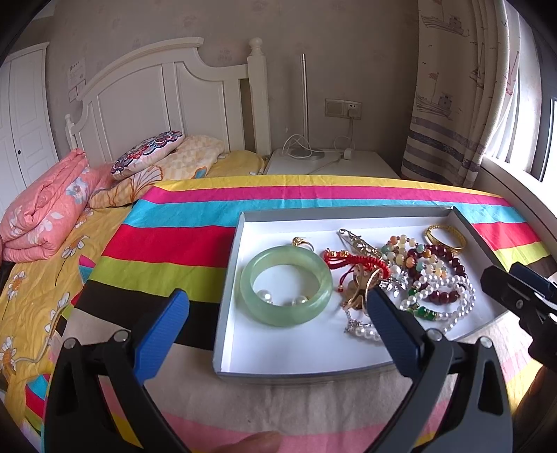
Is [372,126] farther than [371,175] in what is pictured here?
Yes

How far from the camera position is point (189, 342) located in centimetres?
14.5

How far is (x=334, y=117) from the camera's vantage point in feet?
2.928

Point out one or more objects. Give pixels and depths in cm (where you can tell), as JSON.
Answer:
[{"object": "green bangle", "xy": [286, 285]}, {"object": "shallow white tray", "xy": [279, 349], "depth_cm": 14.0}]

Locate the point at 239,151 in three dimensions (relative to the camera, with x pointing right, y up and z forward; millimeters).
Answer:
(-181, 354, 959)

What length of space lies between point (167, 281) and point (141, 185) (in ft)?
2.098

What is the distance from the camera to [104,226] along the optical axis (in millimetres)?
591

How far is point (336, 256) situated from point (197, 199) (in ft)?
0.795

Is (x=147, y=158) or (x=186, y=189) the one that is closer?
(x=186, y=189)

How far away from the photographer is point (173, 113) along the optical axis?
0.895 m

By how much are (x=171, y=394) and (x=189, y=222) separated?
0.725 ft

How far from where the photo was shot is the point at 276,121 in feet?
3.054

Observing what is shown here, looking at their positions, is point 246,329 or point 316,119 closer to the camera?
point 246,329

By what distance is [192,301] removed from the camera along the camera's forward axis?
0.180m

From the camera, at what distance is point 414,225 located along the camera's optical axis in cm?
24.4

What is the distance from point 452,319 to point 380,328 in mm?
115

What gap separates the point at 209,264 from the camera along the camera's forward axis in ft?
0.713

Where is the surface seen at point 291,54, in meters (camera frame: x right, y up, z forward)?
(0.060, 0.765, 0.734)
